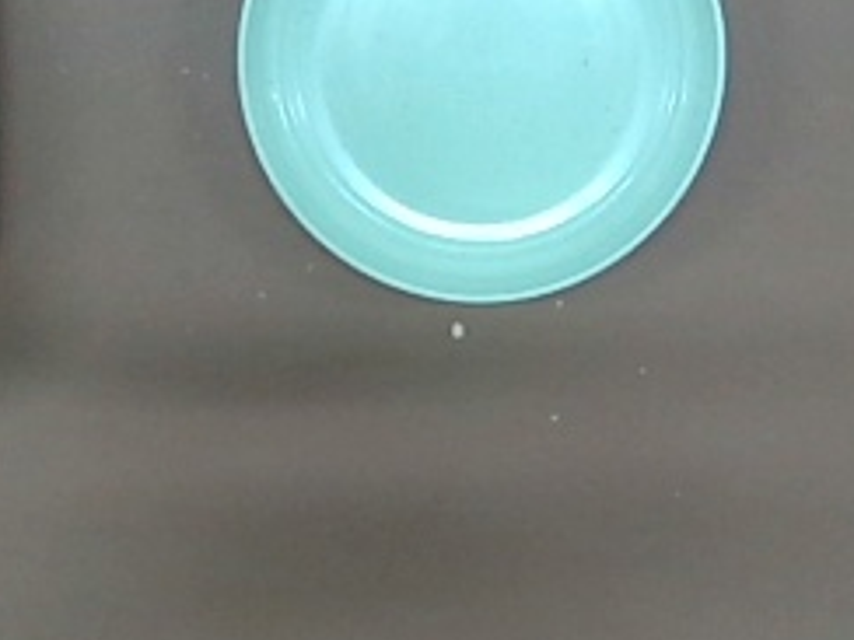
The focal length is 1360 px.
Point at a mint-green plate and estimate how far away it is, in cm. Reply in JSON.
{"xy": [481, 61], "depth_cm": 56.9}
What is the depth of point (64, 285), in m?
0.591
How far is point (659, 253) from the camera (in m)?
0.588
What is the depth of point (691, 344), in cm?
59.5
